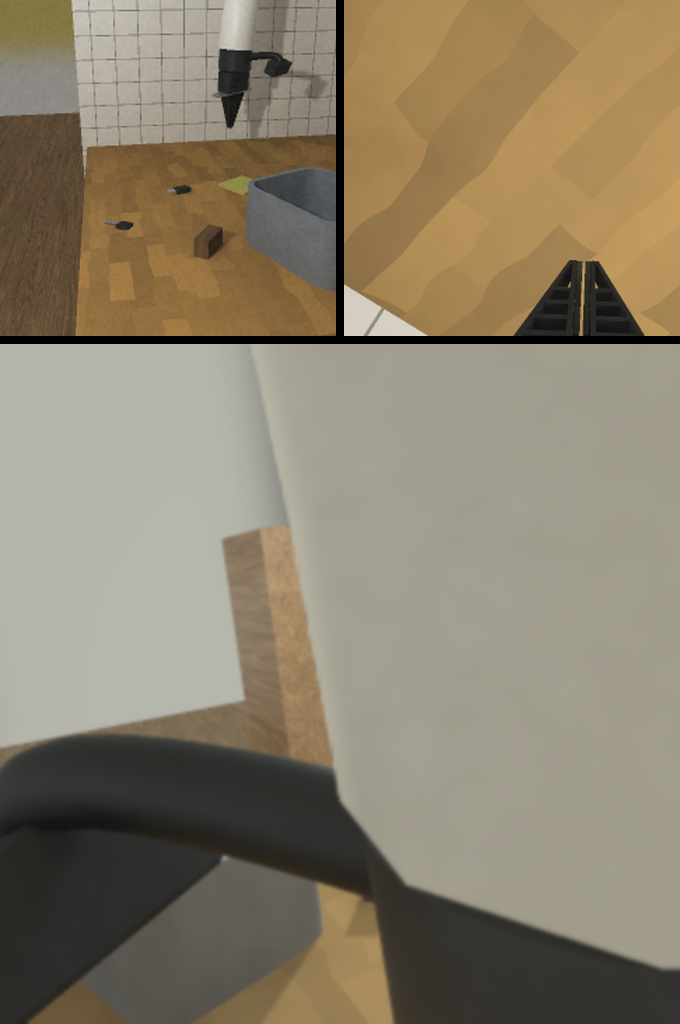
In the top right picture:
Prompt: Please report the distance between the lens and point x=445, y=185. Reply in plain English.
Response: The distance from the camera to point x=445, y=185 is 0.213 m.

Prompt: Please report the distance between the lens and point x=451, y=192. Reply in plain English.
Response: The distance from the camera to point x=451, y=192 is 0.214 m.

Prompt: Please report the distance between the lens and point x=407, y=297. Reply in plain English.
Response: The distance from the camera to point x=407, y=297 is 0.249 m.

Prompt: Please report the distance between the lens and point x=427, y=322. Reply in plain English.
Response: The distance from the camera to point x=427, y=322 is 0.256 m.

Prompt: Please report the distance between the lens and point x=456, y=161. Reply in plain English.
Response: The distance from the camera to point x=456, y=161 is 0.206 m.

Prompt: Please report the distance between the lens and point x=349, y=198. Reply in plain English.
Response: The distance from the camera to point x=349, y=198 is 0.226 m.

